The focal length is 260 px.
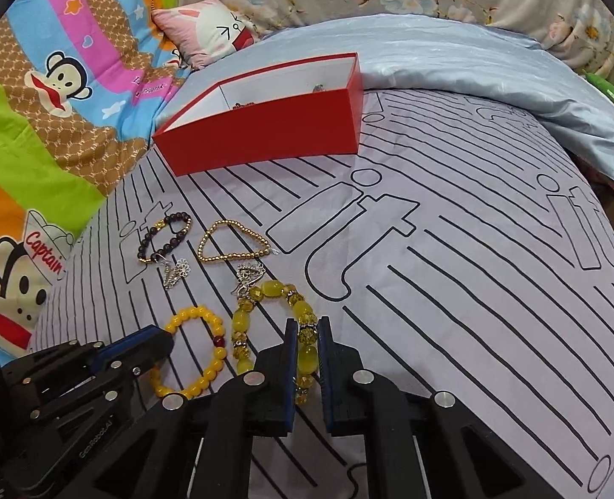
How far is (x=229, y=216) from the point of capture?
0.22 metres

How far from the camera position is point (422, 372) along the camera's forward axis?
0.368 ft

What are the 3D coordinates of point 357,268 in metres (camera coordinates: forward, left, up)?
(0.159, -0.031, -0.012)

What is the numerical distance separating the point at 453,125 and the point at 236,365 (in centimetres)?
30.1

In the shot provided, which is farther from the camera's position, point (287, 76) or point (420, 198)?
point (287, 76)

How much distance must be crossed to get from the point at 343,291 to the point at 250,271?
6.5cm

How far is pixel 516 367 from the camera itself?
0.311 feet

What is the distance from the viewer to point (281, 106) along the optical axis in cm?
20.2

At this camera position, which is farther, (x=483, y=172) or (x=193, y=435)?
(x=483, y=172)

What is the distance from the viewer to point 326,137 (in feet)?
0.73

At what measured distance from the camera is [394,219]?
0.569ft

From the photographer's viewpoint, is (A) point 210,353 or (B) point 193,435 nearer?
(B) point 193,435

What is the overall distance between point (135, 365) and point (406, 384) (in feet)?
0.48

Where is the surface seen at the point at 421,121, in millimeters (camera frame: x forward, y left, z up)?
(246, -125, 143)

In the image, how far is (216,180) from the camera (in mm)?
259

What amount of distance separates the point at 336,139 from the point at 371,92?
0.17 metres

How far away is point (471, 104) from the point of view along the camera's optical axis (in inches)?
10.21
